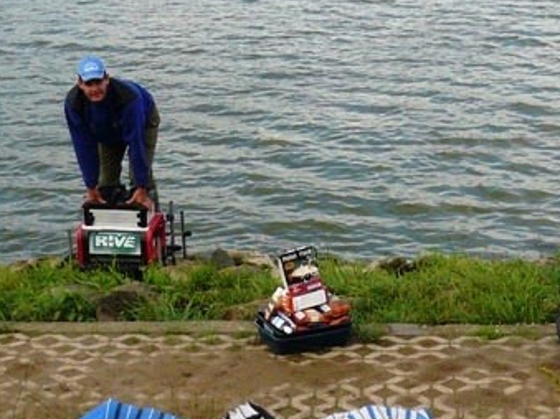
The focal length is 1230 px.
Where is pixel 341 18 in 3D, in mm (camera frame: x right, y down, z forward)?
(1524, -4753, 30341)

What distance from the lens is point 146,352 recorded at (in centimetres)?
1009

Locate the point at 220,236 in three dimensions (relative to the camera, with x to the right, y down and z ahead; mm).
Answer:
(-802, 364, 16838)

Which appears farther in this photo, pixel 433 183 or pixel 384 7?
pixel 384 7

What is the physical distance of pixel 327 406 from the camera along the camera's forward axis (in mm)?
8846

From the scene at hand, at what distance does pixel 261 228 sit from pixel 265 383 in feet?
25.7

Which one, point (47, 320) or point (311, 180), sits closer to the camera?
point (47, 320)

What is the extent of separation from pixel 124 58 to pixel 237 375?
17900mm

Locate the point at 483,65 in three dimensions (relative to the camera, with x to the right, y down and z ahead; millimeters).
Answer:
(4184, -2973, 24996)

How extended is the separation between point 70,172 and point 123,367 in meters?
10.3

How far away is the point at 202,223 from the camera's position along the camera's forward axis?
56.8 feet

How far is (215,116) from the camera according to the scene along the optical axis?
22.3m

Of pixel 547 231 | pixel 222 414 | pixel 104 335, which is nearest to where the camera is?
pixel 222 414

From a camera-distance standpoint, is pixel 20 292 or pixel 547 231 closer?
pixel 20 292

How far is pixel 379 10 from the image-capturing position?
31.3m

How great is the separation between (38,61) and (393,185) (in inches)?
442

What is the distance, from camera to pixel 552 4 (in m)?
31.2

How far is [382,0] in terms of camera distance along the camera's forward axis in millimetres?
32700

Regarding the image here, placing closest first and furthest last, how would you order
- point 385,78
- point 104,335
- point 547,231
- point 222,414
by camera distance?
point 222,414, point 104,335, point 547,231, point 385,78

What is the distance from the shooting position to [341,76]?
24612 millimetres

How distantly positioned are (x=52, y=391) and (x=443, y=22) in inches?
855

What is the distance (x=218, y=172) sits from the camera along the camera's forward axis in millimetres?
19386

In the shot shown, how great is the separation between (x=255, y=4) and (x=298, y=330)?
23732 millimetres
